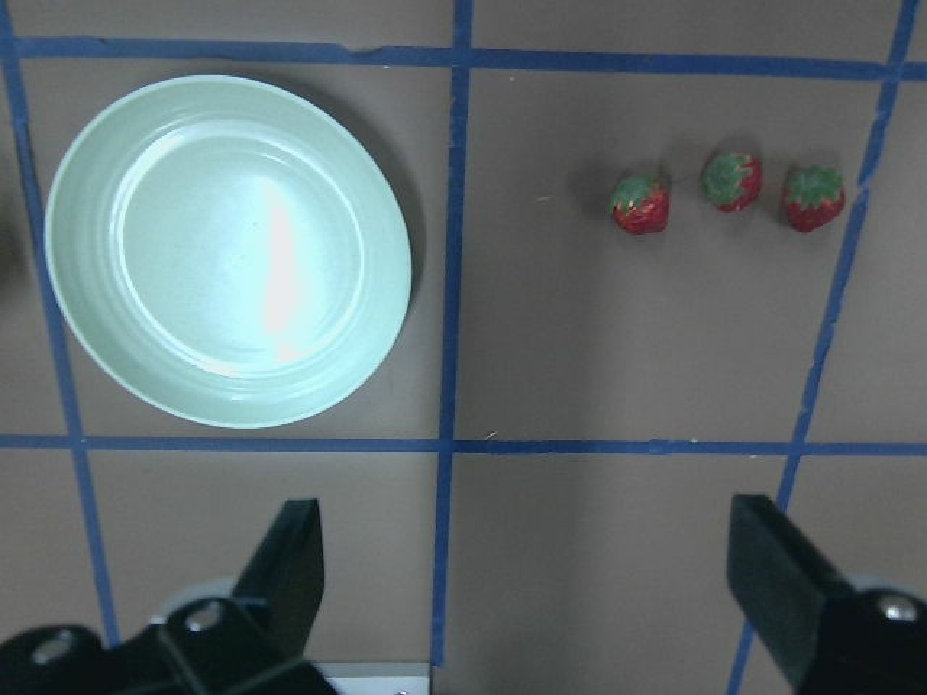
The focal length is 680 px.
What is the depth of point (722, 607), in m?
0.512
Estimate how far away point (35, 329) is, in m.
0.407
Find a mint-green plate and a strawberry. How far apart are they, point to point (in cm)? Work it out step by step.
Mint-green plate: at (229, 264), depth ≈ 39.0 cm
Strawberry: at (813, 191), depth ≈ 36.8 cm
Offset across the image ≈ 32.8 cm
Depth offset = 39.0 − 36.8 = 2.2 cm
Straight-line distance = √(offset across the image² + depth offset²) = √(32.8² + 2.2²) = 32.9 cm
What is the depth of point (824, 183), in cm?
36.8
